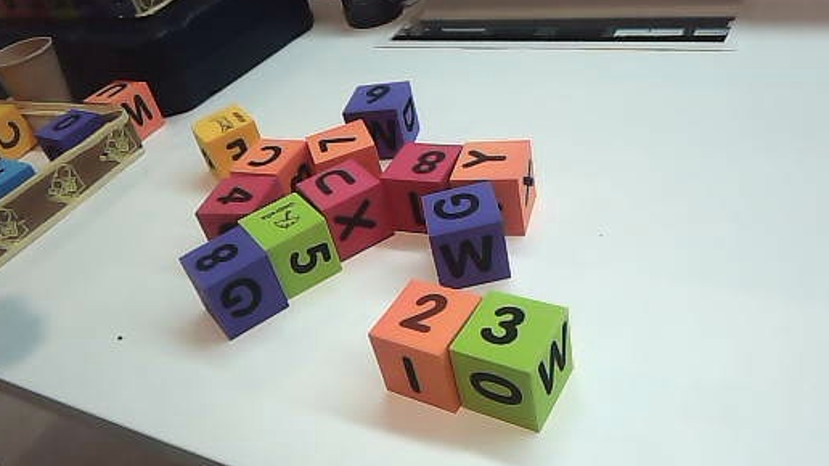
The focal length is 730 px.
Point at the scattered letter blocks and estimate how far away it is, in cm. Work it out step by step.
Location: (346, 196)
Opposite edges: (329, 167), (372, 244)
Size in pixels = √((372 - 329)² + (244 - 167)²) = 88 px
Actual size ≈ 6.9 cm
Depth = focal length × actual size / size in pixels = 730 × 6.9 / 88 = 57.2 cm
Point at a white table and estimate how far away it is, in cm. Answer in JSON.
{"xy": [746, 285], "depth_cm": 45.6}
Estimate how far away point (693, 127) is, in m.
0.60
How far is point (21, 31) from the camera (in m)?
0.92
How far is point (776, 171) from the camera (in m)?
0.53
